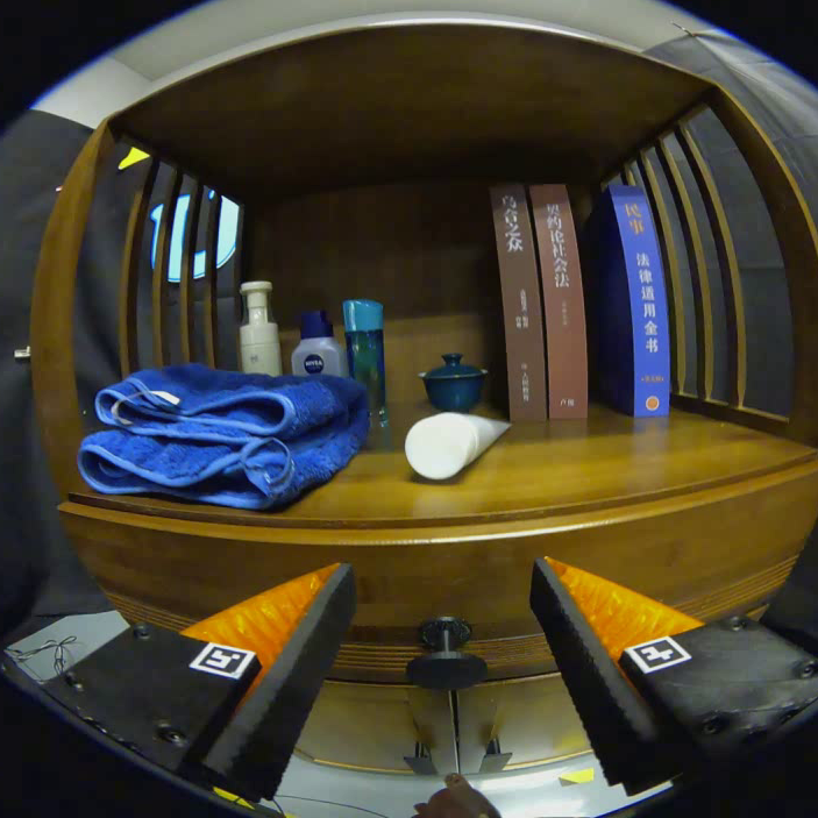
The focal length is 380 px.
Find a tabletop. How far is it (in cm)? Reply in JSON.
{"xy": [618, 463], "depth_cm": 21.4}
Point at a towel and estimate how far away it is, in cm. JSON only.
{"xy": [221, 435], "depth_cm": 18.1}
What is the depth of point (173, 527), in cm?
15.4
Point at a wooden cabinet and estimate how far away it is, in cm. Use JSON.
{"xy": [432, 550], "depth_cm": 15.0}
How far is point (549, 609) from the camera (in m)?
0.110
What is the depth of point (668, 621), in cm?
7.9
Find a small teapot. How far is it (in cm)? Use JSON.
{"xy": [454, 384], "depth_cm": 38.7}
